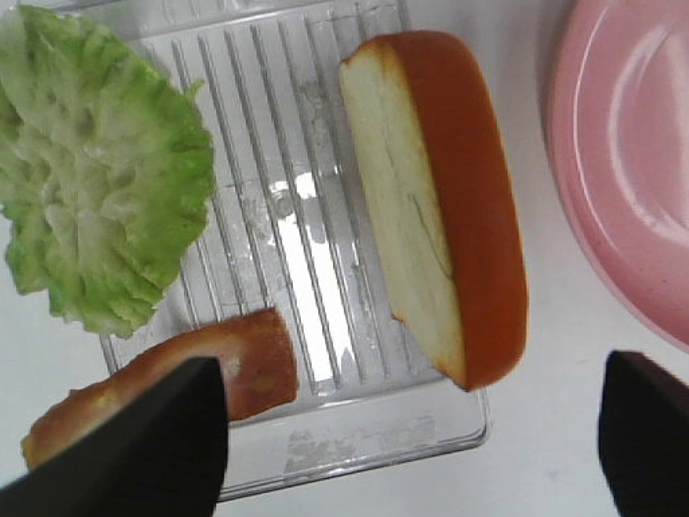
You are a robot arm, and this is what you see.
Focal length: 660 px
The bread slice at <465, 250>, left or right of the fingertips, and how much, in centimetres?
From here, 1.3 cm to the right.

tcp to the bread slice at <465, 250> along the approach axis, how far
(Unit: centimetres)
Around 3.6 cm to go.

Self-check: in my camera frame, up or down to aim at the bread slice at <465, 250>?
I'd say up.

